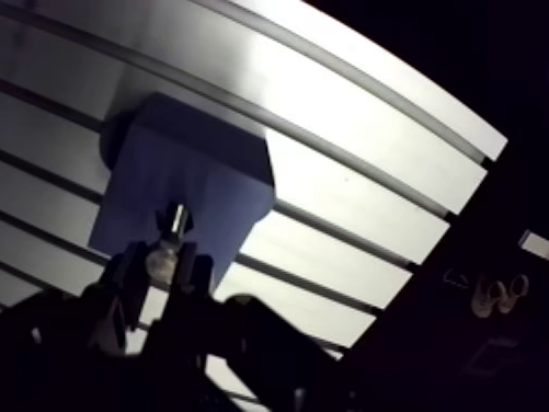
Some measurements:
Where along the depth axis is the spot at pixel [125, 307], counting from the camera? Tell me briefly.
Looking through the camera, the spot at pixel [125, 307] is about 5.5 in away.
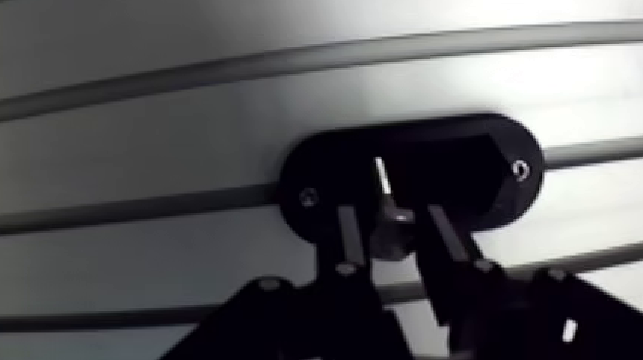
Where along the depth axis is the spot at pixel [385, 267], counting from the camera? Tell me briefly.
Looking through the camera, the spot at pixel [385, 267] is about 9.1 in away.
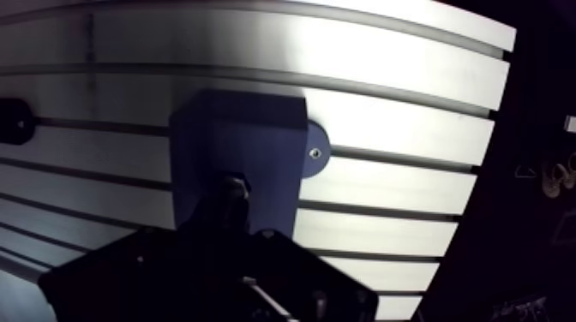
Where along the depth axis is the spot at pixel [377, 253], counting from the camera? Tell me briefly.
Looking through the camera, the spot at pixel [377, 253] is about 11.6 in away.
